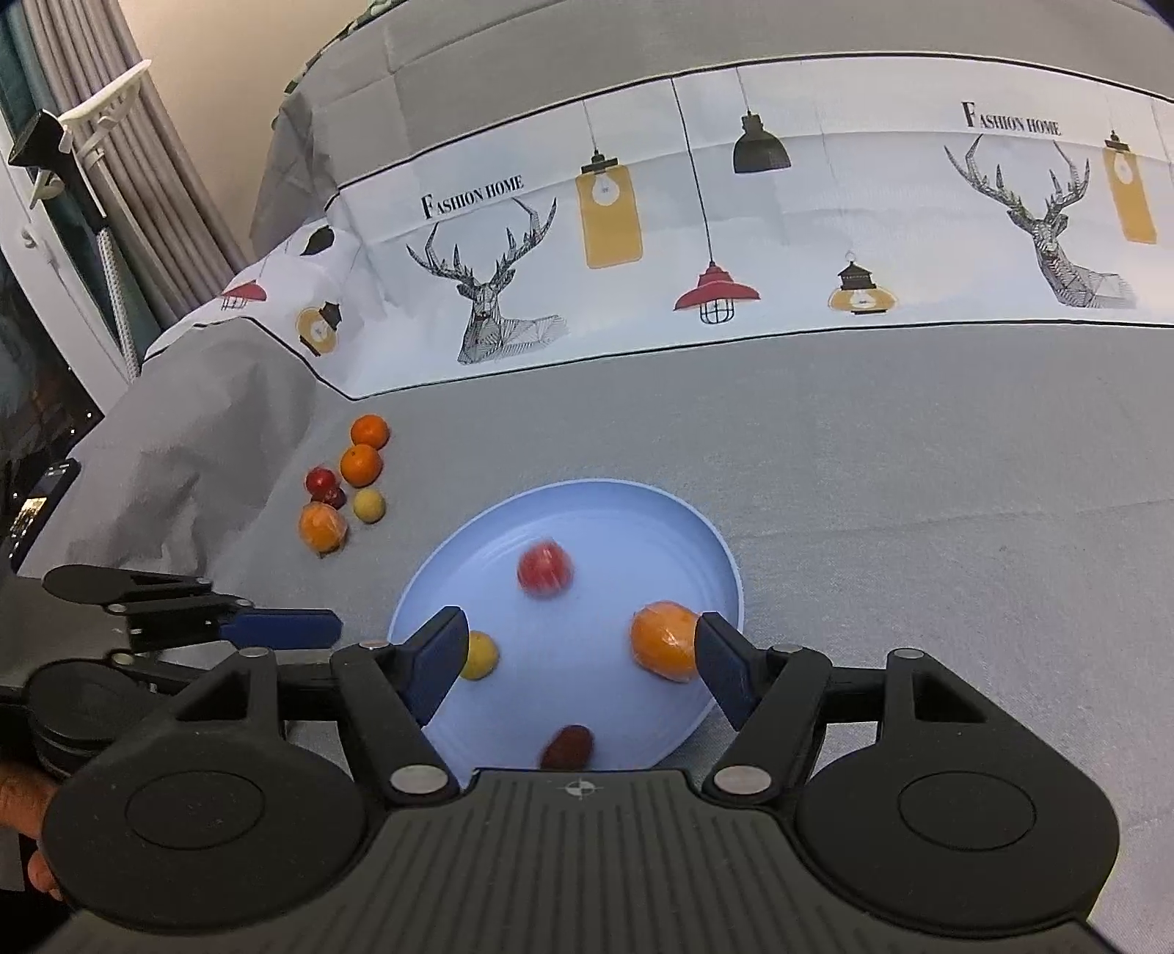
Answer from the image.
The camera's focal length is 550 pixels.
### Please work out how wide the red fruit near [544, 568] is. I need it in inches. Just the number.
1.3

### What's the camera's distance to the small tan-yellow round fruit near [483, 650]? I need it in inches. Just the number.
11.0

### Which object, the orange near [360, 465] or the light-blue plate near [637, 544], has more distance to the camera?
orange

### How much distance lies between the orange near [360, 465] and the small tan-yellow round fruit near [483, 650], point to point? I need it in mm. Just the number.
244

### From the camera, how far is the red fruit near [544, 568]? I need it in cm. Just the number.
30.5

